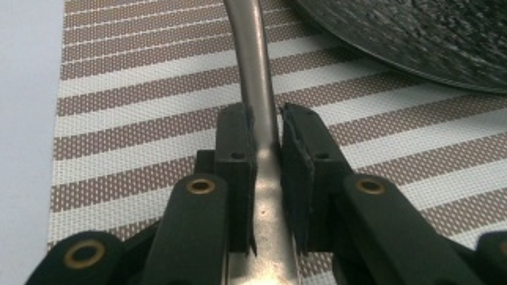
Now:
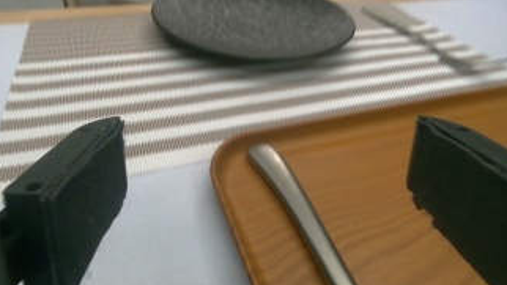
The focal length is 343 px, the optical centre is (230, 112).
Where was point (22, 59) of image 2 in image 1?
[65, 66]
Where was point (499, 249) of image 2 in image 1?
on the gripper
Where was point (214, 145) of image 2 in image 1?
out of view
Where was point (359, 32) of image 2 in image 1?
out of view
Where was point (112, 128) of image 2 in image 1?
on the gripper
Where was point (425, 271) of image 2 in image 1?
out of view
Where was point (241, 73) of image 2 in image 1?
[448, 101]
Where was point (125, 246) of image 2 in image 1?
out of view
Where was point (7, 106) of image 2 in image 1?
[53, 197]
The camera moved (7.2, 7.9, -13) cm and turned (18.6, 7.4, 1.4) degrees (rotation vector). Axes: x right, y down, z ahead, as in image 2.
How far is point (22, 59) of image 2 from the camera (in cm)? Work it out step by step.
In image 1: (65, 66)
Lens distortion: small
With the camera's turn undone = (65, 66) rotated by (-18.6, -7.4, -1.4) degrees = (4, 184)
Shift in y = 184 - 59 = 125 px
Pixels from centre = 184 - 112 = 72 px
Depth = (focal length * move down - pixels from centre * move ahead) / shift = (343 * 7.9 - 72 * (-13)) / 125 = (2709.7 - (-936)) / 125 = 3645.7 / 125 = 29.2 cm
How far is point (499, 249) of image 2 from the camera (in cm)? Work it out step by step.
In image 1: it moves with the camera, so can't triangulate
Depth: about 6.8 cm
